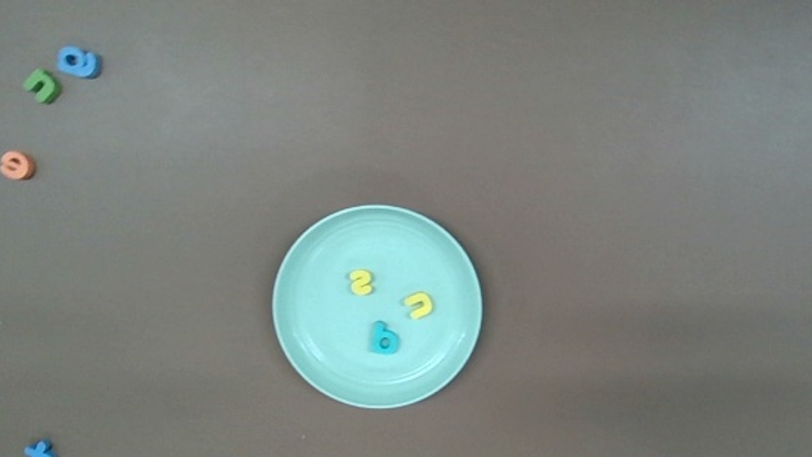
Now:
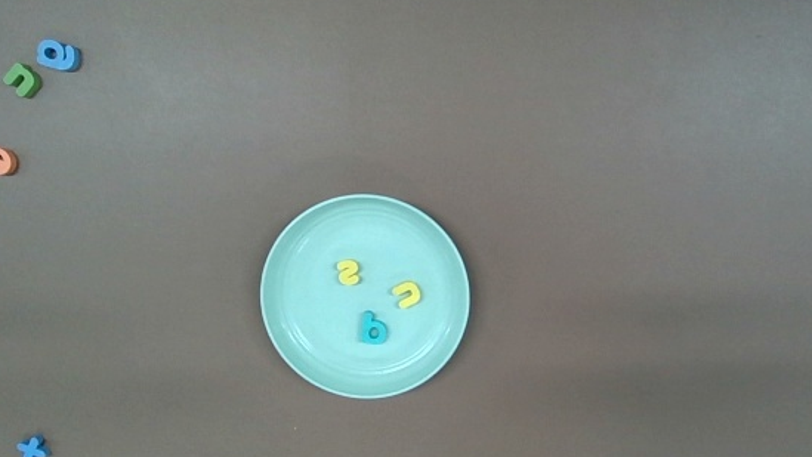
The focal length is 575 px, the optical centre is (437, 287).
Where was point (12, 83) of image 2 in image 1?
[32, 89]
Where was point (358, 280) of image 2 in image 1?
[371, 290]
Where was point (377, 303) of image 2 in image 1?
[389, 314]
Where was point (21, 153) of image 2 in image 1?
[38, 158]
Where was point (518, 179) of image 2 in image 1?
[531, 193]
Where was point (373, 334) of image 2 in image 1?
[384, 345]
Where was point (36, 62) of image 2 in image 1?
[56, 69]
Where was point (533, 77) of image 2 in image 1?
[548, 92]
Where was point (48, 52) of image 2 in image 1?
[68, 59]
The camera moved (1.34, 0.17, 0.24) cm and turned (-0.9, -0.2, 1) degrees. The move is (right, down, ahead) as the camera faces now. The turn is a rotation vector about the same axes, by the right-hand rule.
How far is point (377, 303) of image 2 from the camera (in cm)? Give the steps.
In image 1: (389, 314)
Lens distortion: small
Corrected for the turn = (389, 314) rotated by (0.9, 0.2, -1) degrees = (391, 306)
Disparity in x = 391 − 377 = 14 px
Pixels from centre = 391 − 437 = -46 px
Depth = (focal length × move right − pixels from centre × move ahead) / disparity = (575 × 1.34 − (-46) × 0.24) / 14 = (770.5 − (-11.04)) / 14 = 781.54 / 14 = 55.8 cm
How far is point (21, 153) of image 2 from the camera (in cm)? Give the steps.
In image 1: (38, 158)
Lens distortion: small
Corrected for the turn = (38, 158) rotated by (0.9, 0.2, -1) degrees = (37, 156)
Disparity in x = 37 − 21 = 16 px
Pixels from centre = 37 − 437 = -400 px
Depth = (focal length × move right − pixels from centre × move ahead) / disparity = (575 × 1.34 − (-400) × 0.24) / 16 = (770.5 − (-96)) / 16 = 866.5 / 16 = 54.2 cm
